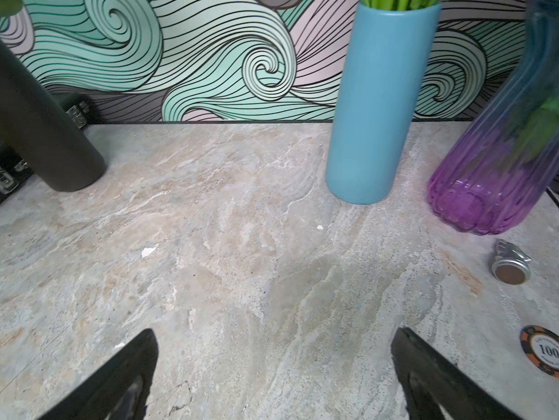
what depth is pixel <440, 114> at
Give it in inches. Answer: 19.9
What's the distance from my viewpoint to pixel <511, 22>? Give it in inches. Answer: 15.3
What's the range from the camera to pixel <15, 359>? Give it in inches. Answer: 10.1
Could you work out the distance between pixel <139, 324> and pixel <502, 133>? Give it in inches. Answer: 17.4
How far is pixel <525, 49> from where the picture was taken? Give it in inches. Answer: 8.3
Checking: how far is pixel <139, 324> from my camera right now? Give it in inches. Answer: 10.8
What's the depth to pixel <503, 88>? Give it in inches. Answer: 9.6
